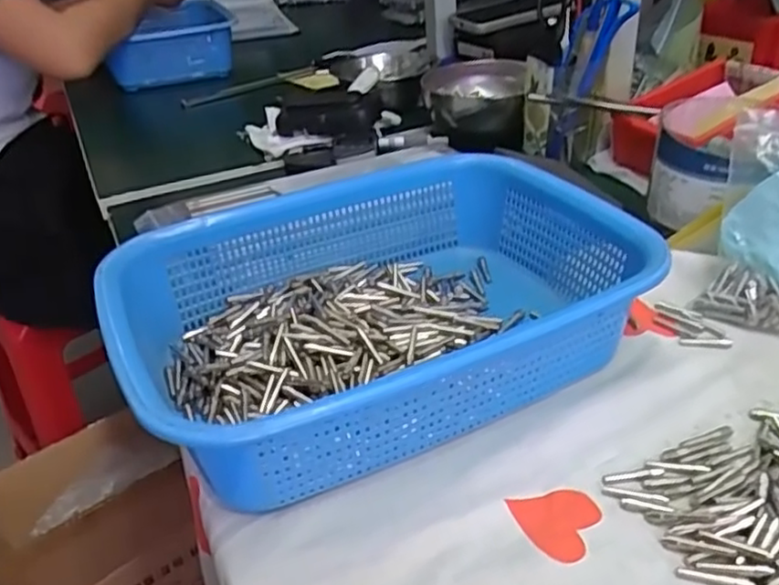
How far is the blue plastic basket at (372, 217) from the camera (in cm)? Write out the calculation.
Opposite edges: (128, 406), (655, 231)
Physical size ≈ 32.6 cm
Size in pixels = √((655 − 128)² + (406 − 231)²) = 555 px
Focal length ≈ 680 px
Distance = focal length × physical size / size in pixels = 680 × 32.6 / 555 = 39.9 cm
